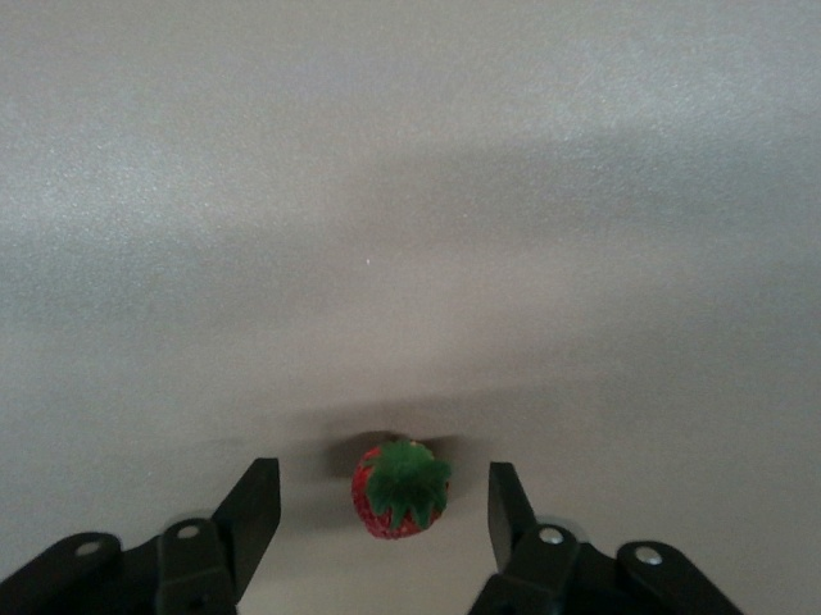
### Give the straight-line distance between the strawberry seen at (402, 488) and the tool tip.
15 mm.

